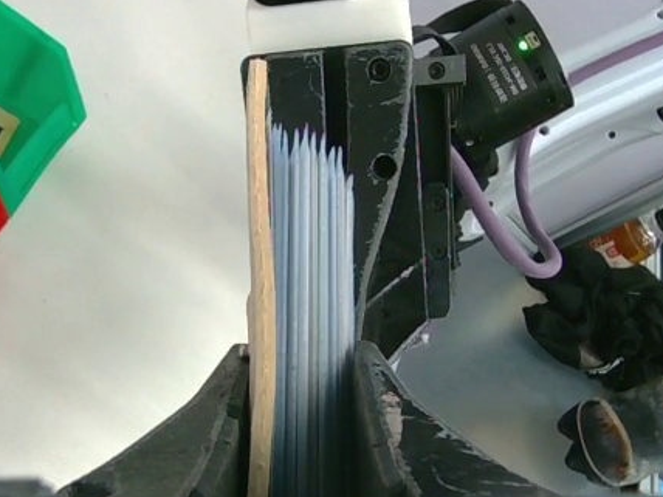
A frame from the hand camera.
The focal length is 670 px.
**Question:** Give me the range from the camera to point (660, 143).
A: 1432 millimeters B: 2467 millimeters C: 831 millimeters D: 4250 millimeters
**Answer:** C: 831 millimeters

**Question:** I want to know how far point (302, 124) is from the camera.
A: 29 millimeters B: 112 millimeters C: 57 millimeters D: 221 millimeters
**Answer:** D: 221 millimeters

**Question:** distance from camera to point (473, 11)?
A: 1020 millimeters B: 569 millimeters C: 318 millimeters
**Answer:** C: 318 millimeters

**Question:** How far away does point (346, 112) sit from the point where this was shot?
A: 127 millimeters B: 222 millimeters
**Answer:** B: 222 millimeters

